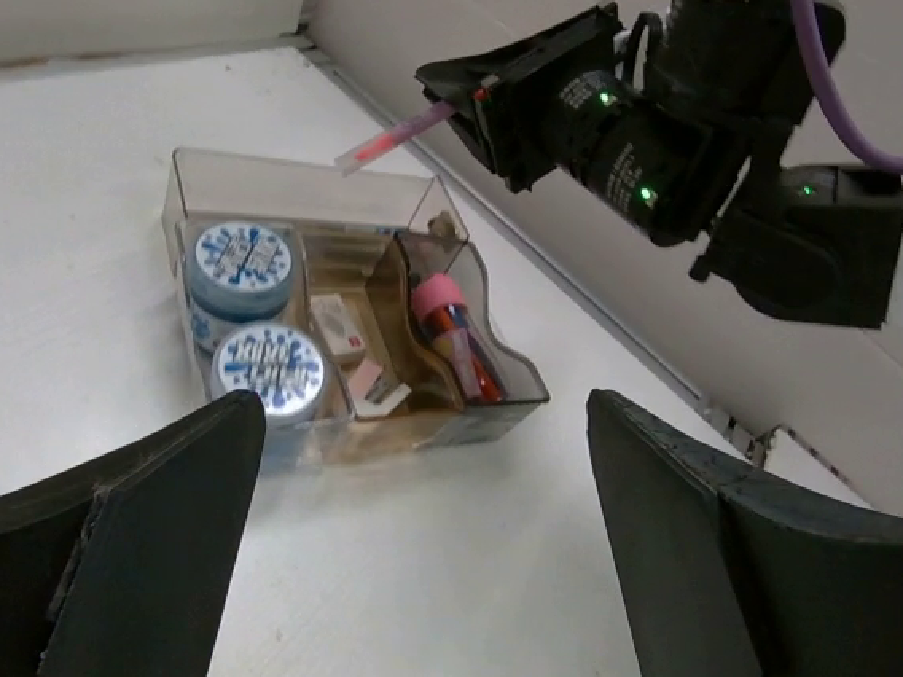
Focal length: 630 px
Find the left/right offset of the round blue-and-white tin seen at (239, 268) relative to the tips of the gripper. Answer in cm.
Left 12.0 cm
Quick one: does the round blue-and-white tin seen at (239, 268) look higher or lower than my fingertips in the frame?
Higher
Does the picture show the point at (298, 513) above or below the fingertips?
Below
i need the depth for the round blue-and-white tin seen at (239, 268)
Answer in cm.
Around 38.1 cm
